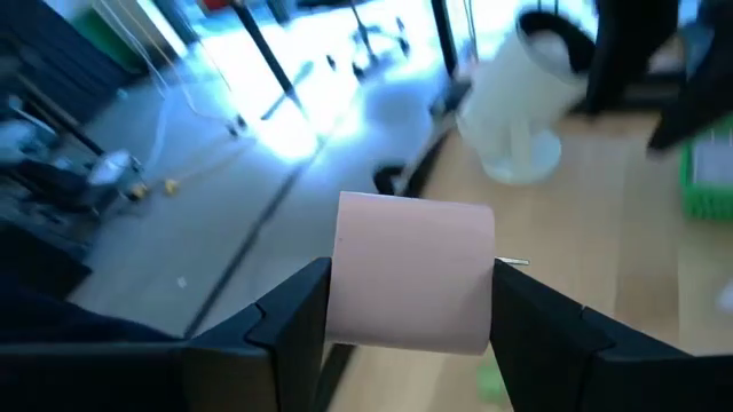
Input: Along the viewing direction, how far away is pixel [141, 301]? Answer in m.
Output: about 1.94m
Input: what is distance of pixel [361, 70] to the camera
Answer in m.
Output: about 2.75m
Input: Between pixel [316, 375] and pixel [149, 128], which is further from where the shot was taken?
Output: pixel [149, 128]
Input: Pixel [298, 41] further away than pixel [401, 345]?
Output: yes
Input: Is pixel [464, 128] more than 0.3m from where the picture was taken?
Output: yes
